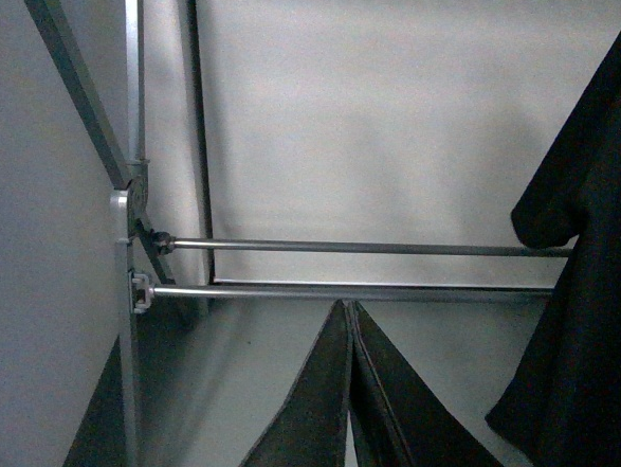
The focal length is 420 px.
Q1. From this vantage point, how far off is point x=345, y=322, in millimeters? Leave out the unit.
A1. 89

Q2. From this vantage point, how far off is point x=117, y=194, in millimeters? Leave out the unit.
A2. 825

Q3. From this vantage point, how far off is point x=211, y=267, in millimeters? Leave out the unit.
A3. 1561

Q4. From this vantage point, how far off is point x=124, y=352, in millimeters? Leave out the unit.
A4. 906

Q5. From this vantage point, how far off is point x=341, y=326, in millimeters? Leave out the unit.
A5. 87

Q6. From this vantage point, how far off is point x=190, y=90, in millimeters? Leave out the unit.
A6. 1176

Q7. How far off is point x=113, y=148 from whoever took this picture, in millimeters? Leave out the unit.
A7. 718

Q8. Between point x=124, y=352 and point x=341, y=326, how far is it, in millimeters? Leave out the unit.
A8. 948

